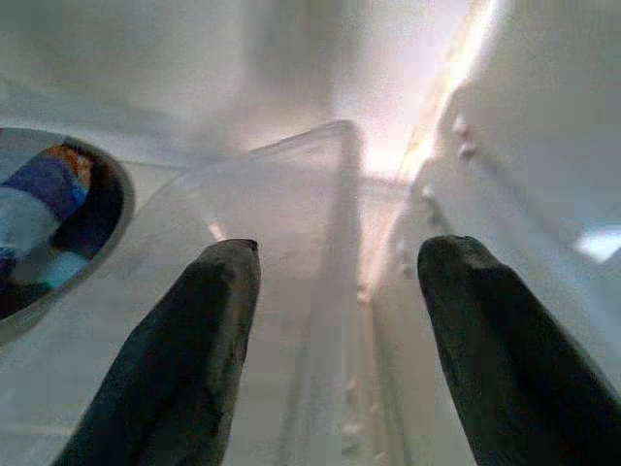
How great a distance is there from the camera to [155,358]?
0.195ft

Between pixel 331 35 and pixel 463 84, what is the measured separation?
8.8 centimetres

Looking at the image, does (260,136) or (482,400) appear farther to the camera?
(260,136)

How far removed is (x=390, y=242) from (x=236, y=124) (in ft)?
0.52

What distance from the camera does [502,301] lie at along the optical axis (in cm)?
6.7

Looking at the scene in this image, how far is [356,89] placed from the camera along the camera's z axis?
24.8cm

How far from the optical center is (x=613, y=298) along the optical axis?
149 mm

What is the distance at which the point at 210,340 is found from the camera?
0.06 meters

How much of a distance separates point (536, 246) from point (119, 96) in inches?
10.15

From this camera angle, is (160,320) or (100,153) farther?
(100,153)

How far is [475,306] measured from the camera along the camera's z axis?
0.07 meters

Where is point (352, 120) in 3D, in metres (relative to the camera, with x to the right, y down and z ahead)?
(0.028, -0.071, 0.261)

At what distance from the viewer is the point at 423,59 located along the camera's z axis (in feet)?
0.78

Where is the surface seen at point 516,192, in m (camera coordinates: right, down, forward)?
(0.109, -0.018, 0.206)

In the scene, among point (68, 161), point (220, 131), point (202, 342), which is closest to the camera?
point (202, 342)

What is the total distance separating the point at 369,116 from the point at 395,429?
22.6cm

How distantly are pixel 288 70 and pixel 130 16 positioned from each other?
93 mm

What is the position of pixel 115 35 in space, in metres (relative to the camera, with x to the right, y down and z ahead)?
(-0.112, -0.111, 0.225)

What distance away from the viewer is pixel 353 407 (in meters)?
0.29

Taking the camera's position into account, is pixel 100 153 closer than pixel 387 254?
Yes

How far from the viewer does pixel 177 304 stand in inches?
2.67

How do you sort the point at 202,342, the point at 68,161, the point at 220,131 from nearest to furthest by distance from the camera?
the point at 202,342 → the point at 68,161 → the point at 220,131
